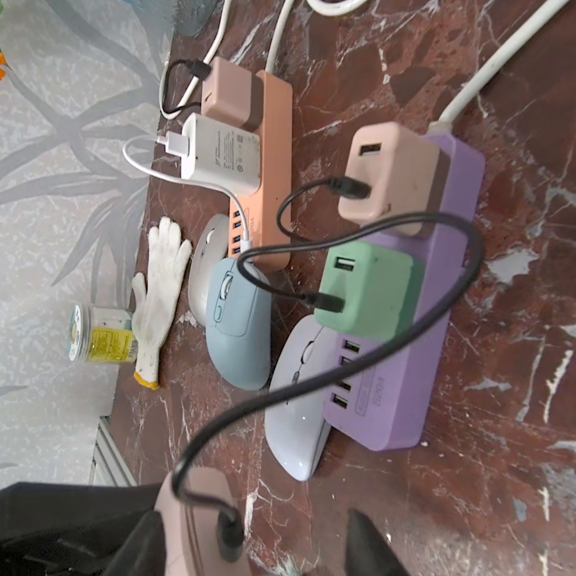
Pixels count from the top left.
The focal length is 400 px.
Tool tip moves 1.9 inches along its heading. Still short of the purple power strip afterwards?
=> Yep
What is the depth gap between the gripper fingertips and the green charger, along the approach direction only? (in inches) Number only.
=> 3.8
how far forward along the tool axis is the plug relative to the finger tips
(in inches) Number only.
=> 0.5
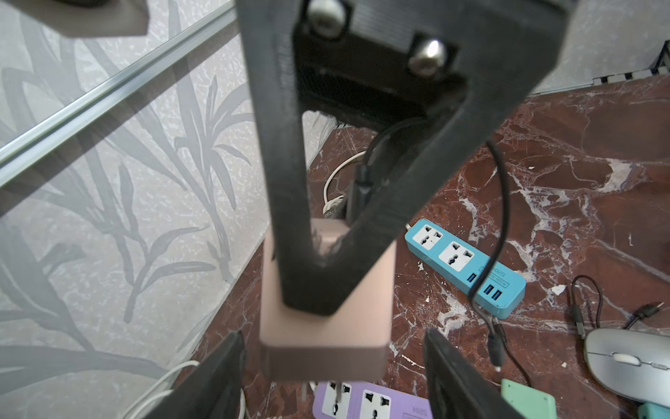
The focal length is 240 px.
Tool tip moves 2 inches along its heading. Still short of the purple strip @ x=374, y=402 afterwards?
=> Yep
